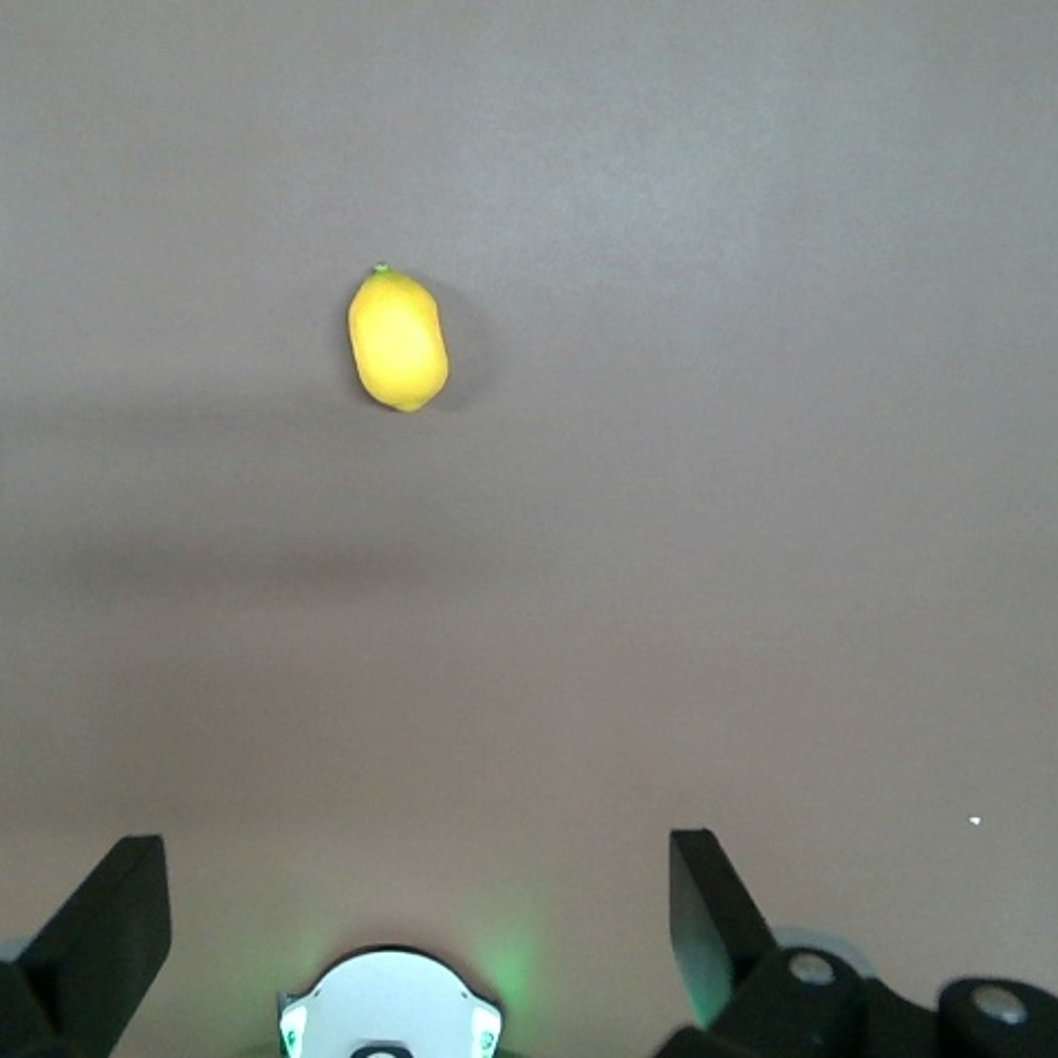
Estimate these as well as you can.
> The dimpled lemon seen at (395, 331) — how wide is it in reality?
0.054 meters
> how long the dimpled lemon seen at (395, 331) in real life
0.095 meters
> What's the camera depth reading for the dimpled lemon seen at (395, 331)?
0.526 meters
